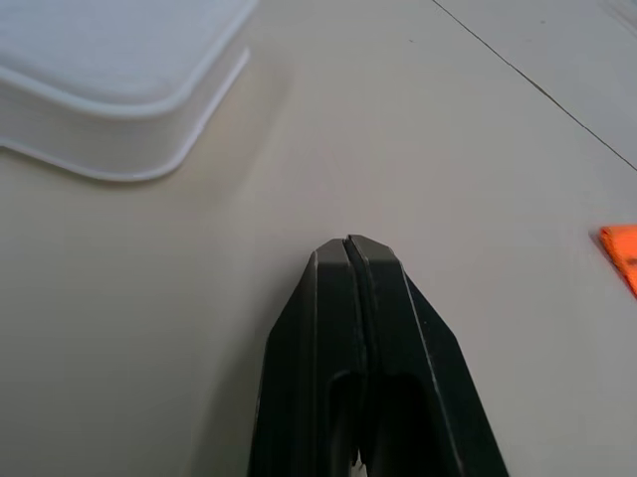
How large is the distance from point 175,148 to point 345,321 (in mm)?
63

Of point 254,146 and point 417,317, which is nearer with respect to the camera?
point 417,317

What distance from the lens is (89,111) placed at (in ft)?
0.248

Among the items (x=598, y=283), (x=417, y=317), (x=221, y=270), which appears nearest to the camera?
(x=417, y=317)

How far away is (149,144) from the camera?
88 mm

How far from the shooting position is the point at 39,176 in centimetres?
8.6

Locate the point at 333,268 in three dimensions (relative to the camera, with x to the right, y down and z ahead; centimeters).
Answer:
(0.4, 0.6, 7.1)

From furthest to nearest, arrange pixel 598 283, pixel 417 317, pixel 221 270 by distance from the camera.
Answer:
pixel 598 283 → pixel 221 270 → pixel 417 317

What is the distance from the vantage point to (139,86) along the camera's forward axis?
3.09 inches

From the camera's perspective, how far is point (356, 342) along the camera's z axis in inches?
2.35

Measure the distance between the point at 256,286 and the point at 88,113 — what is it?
4.9cm

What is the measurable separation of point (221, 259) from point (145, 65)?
4.5cm

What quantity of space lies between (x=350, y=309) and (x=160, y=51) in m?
0.070

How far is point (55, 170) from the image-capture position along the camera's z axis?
8.8 cm

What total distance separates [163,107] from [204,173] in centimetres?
2.4

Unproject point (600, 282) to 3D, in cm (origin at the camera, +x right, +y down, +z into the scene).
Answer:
(10.3, 1.6, 14.0)

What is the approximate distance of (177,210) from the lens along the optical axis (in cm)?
9.5

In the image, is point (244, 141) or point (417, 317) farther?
point (244, 141)

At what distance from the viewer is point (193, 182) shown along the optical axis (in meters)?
0.101

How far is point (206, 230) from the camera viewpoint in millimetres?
95

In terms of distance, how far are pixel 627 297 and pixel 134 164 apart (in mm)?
167

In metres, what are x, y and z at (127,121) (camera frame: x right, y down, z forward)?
(-0.038, -0.024, 0.079)
